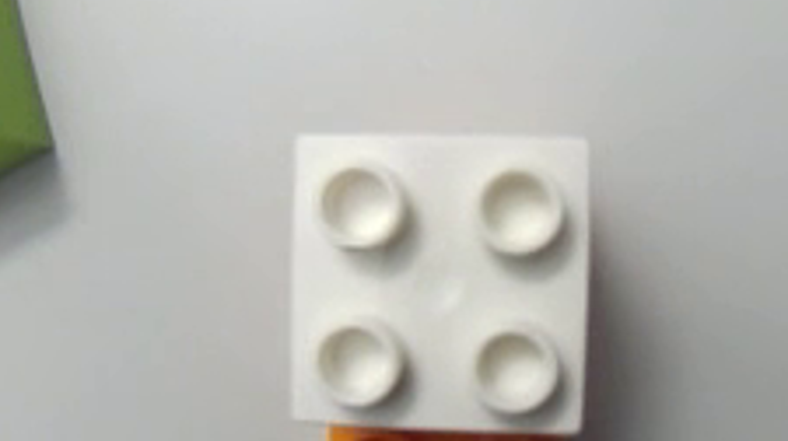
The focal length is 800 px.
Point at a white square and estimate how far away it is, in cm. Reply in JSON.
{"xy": [439, 215], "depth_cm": 8.1}
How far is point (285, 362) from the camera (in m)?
0.12
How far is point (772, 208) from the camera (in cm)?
11.4
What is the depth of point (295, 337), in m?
0.08
